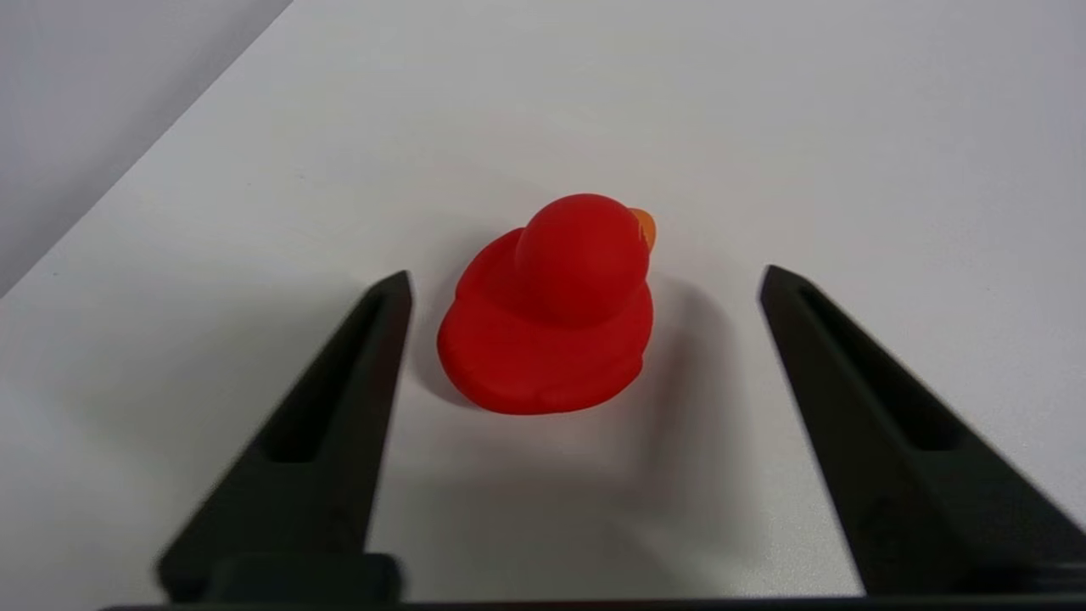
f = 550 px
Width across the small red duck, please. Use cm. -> 4.5
